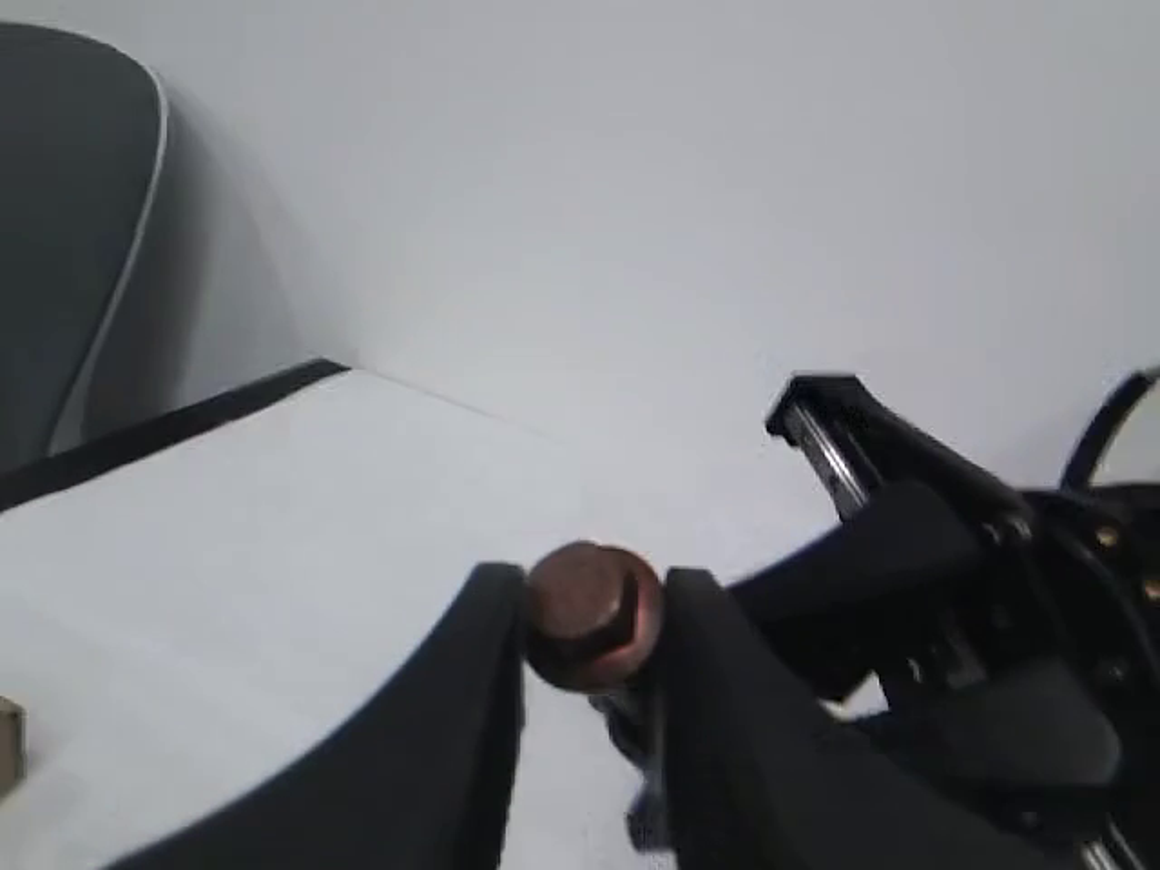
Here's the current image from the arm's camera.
Q: Grasp planning: width of the rusty brown bolt located at (x=593, y=597) (centimeters)?
A: 1.6 cm
Q: Camera-to-rusty brown bolt located at (x=593, y=597) range?
1. 10.9 cm
2. 18.9 cm
A: 1
